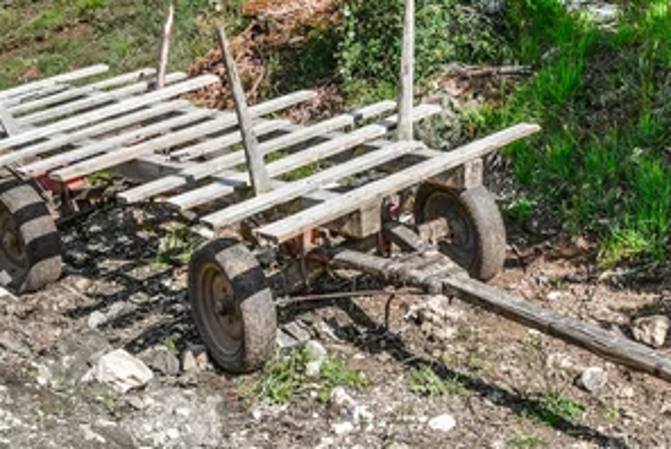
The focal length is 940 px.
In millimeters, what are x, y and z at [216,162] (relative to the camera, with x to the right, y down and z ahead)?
(-652, -343, 5346)

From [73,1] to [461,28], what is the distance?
536 cm

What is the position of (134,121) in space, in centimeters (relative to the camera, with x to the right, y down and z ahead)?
(-128, -66, 628)

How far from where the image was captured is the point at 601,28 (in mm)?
7094

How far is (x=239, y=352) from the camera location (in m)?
5.03

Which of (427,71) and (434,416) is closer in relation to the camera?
(434,416)

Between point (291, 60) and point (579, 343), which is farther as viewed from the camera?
point (291, 60)

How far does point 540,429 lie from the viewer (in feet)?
14.5

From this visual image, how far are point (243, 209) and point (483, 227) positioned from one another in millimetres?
1508

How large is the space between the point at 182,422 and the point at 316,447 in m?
0.73

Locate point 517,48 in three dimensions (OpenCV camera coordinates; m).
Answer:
(1.46, -1.40, 7.46)

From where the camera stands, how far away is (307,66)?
27.4 ft

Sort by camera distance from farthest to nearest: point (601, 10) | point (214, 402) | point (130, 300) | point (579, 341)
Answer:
point (601, 10)
point (130, 300)
point (214, 402)
point (579, 341)

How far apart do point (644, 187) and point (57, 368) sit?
360 centimetres

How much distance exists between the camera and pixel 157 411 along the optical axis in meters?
4.85

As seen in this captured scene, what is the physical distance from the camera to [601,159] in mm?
6088

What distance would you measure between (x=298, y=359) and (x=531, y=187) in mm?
2236

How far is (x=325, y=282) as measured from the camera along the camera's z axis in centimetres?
588

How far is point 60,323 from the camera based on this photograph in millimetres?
5863

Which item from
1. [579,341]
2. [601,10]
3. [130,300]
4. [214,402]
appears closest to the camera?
[579,341]

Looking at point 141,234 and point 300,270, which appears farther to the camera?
point 141,234

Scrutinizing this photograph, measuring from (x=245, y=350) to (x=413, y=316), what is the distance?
1125 mm

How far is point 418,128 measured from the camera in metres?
6.84
